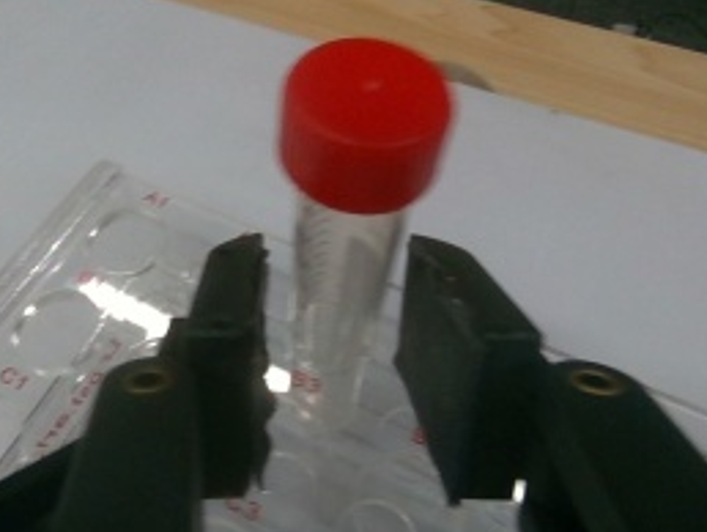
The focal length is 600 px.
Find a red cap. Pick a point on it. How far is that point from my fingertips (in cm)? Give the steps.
Where the fingertips would meet: pixel (323, 289), depth ≈ 11.2 cm
Red cap: pixel (368, 97), depth ≈ 6.9 cm
Ahead = object depth − fingertip depth = 6.9 − 11.2 = -4.3 cm
Right of the fingertips ≈ 0.2 cm
Down from the fingertips ≈ -2.5 cm
Distance = √(ahead² + right² + down²) = √((-4.3)² + 0.2² + (-2.5)²) = 5.0 cm
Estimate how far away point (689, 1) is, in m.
1.315
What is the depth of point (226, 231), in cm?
21.6
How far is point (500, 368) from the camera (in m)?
0.072
